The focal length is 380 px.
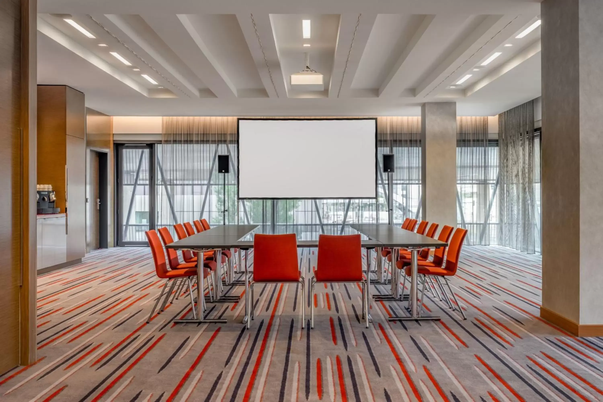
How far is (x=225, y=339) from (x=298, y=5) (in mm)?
3697

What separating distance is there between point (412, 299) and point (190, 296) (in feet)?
9.04

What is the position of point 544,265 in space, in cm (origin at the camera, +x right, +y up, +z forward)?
(277, -74, 429)

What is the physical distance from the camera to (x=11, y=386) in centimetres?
277

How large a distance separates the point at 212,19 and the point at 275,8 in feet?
3.73

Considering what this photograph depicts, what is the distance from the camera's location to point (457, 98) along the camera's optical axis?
27.3ft

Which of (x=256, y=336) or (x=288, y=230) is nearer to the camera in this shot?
(x=256, y=336)

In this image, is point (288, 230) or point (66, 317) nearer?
point (66, 317)

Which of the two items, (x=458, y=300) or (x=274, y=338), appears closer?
(x=274, y=338)

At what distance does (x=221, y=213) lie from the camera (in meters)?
10.7

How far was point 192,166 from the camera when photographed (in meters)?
10.6

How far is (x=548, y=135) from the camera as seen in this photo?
164 inches

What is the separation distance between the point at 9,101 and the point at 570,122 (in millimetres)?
5137

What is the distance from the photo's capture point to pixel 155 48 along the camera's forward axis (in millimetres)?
5840

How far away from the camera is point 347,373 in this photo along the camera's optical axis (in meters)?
2.96

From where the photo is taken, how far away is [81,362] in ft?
10.5

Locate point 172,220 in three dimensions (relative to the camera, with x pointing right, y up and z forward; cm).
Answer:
(-369, -55, 1071)

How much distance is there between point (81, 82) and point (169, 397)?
257 inches

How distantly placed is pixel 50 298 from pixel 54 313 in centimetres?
81

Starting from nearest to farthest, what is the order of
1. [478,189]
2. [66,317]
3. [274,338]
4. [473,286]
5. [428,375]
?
[428,375], [274,338], [66,317], [473,286], [478,189]

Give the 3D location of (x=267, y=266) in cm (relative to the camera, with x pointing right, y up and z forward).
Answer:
(-37, -70, 402)

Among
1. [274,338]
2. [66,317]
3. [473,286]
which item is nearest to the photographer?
[274,338]

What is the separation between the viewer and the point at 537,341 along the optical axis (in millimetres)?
3592
